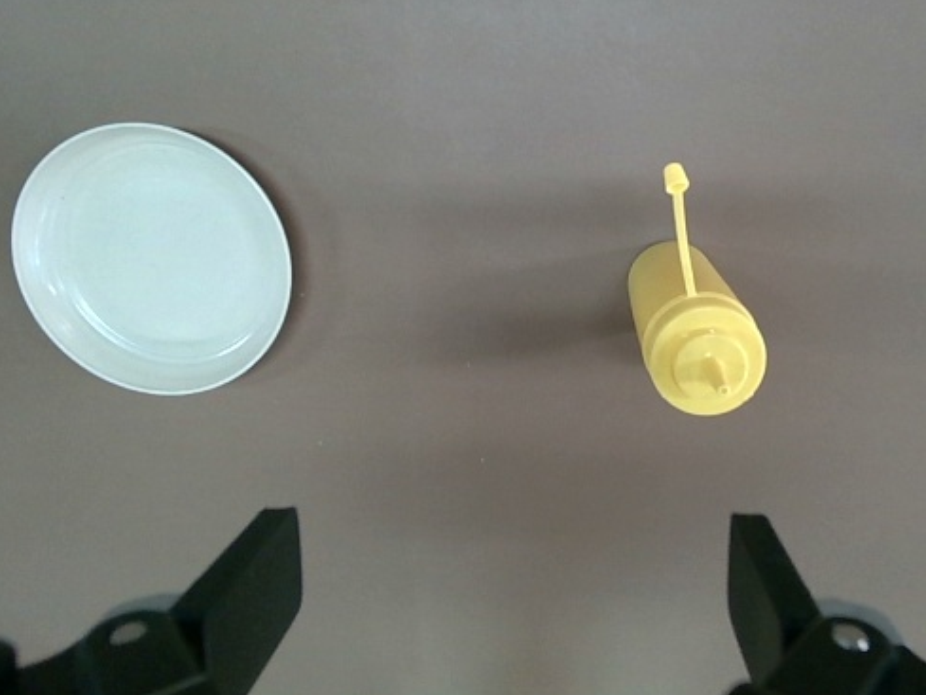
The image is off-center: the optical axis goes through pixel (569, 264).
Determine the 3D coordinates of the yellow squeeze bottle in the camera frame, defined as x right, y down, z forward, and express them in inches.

(2.7, 1.5, 14.7)

